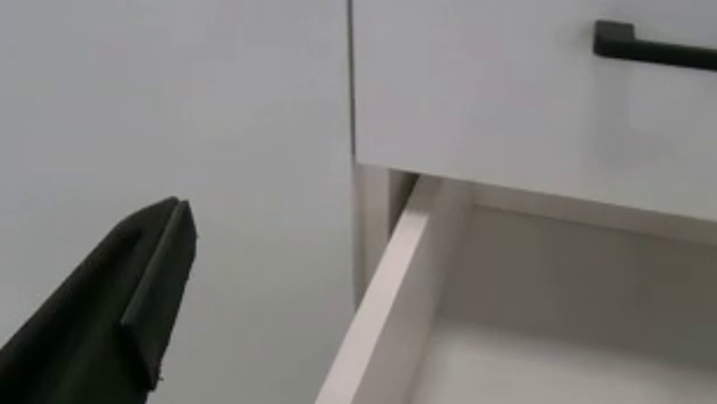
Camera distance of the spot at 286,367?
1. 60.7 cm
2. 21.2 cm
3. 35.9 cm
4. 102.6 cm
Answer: 1. 60.7 cm
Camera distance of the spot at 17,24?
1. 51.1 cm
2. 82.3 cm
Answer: 1. 51.1 cm
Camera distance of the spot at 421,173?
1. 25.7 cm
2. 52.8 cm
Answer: 2. 52.8 cm
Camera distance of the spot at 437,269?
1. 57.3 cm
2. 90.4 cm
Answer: 1. 57.3 cm
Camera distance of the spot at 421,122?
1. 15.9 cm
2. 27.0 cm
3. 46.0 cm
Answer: 3. 46.0 cm
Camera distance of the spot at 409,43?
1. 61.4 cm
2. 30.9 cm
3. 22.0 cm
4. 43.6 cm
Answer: 4. 43.6 cm
